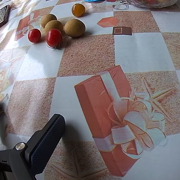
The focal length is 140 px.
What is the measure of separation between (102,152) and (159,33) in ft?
0.52

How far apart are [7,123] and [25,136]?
0.03 meters

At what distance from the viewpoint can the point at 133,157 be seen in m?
0.10

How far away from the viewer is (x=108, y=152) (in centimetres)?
10.4

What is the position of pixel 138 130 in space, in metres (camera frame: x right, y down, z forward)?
(0.038, 0.033, 0.108)

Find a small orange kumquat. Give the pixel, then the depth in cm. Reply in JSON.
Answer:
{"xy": [78, 9], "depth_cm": 20.6}

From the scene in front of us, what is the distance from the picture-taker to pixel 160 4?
17.7 cm

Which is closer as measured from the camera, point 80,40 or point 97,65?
point 97,65

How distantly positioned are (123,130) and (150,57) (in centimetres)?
8.5

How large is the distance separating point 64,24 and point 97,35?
2.93 inches

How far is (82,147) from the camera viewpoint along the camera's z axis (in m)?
0.11

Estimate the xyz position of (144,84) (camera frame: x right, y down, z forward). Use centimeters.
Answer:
(5.1, -0.5, 12.8)

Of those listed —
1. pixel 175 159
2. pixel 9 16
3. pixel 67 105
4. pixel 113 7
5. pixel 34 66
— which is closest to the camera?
pixel 175 159

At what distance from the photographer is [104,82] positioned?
138 mm

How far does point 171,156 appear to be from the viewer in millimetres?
89

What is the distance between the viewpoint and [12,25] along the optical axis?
26.8 centimetres

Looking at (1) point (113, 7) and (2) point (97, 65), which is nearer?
(2) point (97, 65)

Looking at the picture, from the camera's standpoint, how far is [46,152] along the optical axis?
86 millimetres
